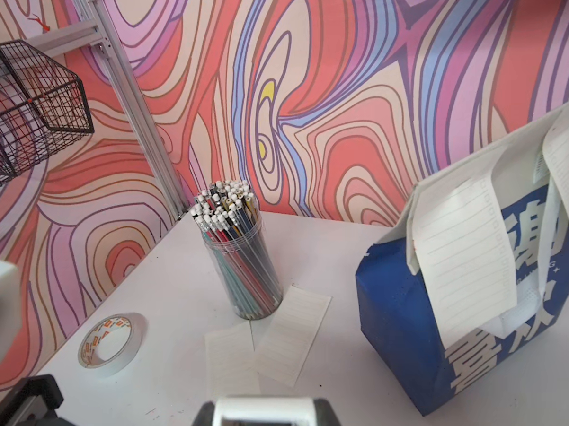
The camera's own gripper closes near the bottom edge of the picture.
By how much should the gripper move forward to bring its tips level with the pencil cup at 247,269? 30.1 cm.
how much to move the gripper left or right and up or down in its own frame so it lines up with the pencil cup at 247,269 Left: 3.2 cm, down: 13.8 cm.
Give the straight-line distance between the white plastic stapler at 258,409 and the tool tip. 1.1 cm.
